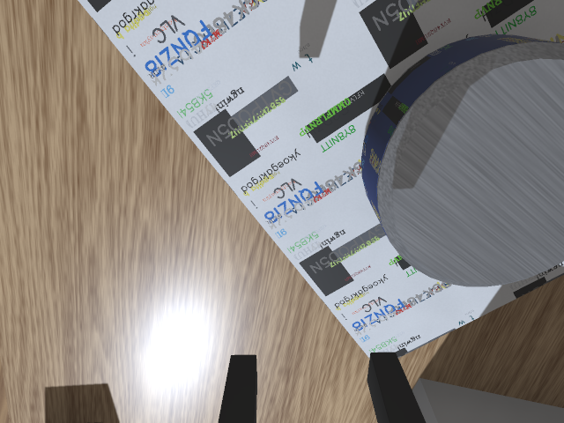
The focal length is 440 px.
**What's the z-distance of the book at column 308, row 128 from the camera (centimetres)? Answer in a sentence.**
From where the picture was taken, the book at column 308, row 128 is about 16.5 cm away.

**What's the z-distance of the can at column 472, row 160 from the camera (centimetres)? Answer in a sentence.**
Seen from the camera, the can at column 472, row 160 lies at a depth of 13.6 cm.

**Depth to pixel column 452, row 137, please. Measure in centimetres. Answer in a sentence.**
In this image, the depth of pixel column 452, row 137 is roughly 13.2 cm.

